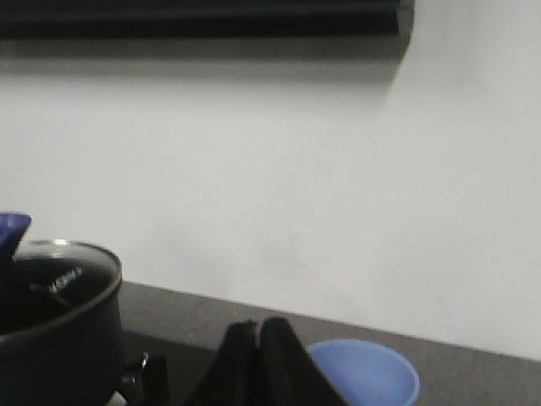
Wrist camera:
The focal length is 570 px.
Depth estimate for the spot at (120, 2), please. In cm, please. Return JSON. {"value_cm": 53.5}
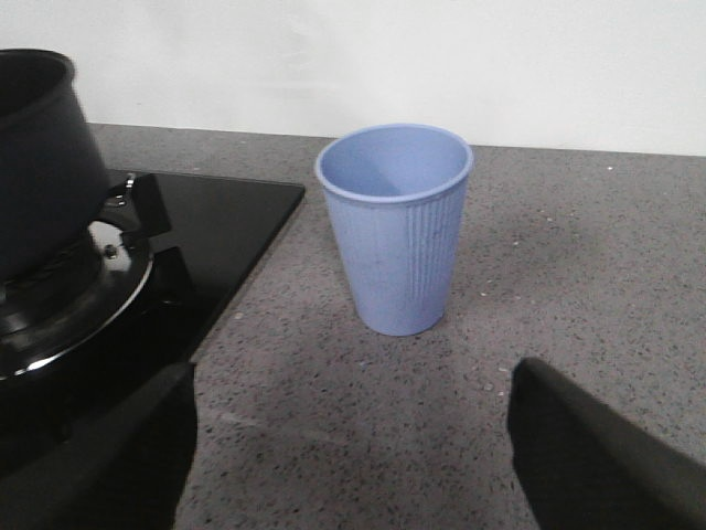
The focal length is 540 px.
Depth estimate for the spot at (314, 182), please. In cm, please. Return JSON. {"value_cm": 48.3}
